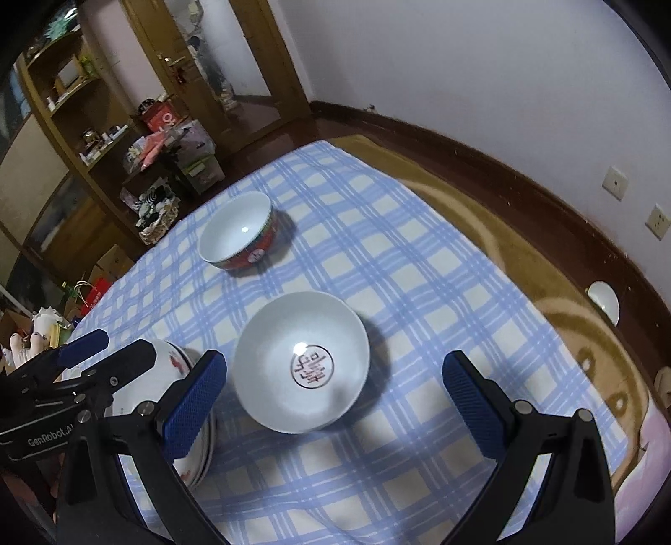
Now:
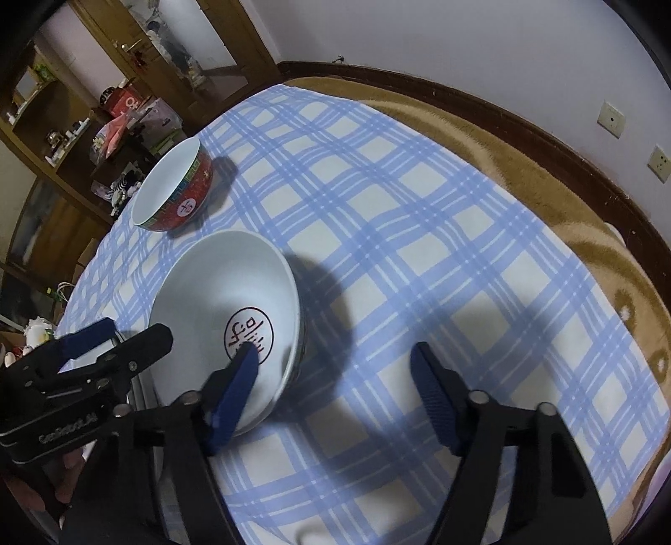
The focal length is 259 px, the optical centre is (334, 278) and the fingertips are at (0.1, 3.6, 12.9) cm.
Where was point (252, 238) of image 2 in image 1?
[330, 299]
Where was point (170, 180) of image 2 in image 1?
[237, 226]
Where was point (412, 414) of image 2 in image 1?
[428, 423]
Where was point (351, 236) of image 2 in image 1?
[392, 301]
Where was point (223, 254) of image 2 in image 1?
[304, 307]
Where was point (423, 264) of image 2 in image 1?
[440, 326]
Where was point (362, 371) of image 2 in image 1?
[394, 393]
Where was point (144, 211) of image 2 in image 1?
[215, 251]
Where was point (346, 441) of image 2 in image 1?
[380, 441]
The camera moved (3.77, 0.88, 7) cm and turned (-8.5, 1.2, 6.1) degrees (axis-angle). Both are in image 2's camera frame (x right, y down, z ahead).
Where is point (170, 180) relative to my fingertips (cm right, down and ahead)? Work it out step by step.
Match in image 1: (237, 226)
Lens distortion: too large to triangulate
Estimated depth ≈ 24.2 cm
Right of the camera ≈ -19.2 cm
Down from the camera ≈ -11.4 cm
Offset = (right, down, depth) - fingertips = (-19.2, -11.4, 24.2) - (0.1, 3.6, 12.9) = (-19.3, -15.0, 11.3) cm
Between the fingers? no
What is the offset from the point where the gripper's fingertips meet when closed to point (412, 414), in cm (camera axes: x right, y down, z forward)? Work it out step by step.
Match in image 1: (428, 423)
Lens distortion: too large to triangulate
Estimated depth ≈ 11.5 cm
Right of the camera ≈ 4.0 cm
Down from the camera ≈ 7.0 cm
Offset = (right, down, depth) - fingertips = (4.0, 7.0, 11.5) - (0.1, 3.6, 12.9) = (3.9, 3.4, -1.4) cm
Between the fingers? no
